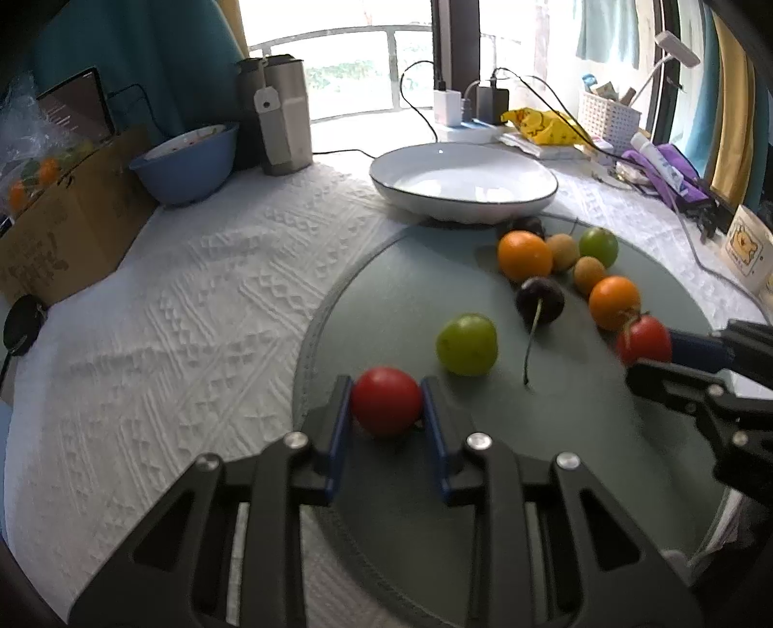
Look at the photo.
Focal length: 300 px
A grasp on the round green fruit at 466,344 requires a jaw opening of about three centimetres.
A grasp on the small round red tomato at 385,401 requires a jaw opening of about three centimetres.
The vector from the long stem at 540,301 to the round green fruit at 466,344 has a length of five centimetres.
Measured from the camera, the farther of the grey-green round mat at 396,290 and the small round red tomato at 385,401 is the grey-green round mat.
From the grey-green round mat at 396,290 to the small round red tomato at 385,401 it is nine centimetres.
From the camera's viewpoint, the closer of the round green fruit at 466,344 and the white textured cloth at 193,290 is the round green fruit.
